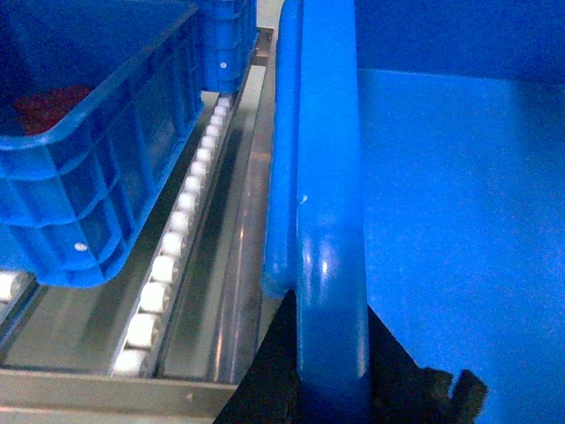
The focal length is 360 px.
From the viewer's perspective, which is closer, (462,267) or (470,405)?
(470,405)

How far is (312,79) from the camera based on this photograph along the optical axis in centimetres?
9.2

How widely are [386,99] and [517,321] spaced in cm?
19.2

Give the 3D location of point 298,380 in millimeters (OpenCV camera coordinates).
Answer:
(2, 31, 69)

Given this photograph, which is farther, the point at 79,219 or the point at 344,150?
the point at 79,219

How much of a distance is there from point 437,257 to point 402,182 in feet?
0.20

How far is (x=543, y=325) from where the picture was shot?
229 millimetres

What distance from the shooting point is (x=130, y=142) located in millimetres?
362

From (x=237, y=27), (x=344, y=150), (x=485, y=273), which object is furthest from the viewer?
(x=237, y=27)

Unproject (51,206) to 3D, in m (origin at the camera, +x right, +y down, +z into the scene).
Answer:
(-0.188, -0.012, 0.279)

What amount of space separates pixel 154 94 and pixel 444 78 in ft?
1.03

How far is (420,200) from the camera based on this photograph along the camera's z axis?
0.859ft

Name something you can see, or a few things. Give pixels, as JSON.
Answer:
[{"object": "metal rail", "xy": [238, 230]}]

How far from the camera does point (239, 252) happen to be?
13.39 inches

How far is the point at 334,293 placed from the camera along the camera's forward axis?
0.07 metres

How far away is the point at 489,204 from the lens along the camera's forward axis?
0.26 m

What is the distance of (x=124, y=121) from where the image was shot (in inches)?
13.49

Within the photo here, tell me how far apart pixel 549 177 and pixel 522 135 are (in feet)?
0.13
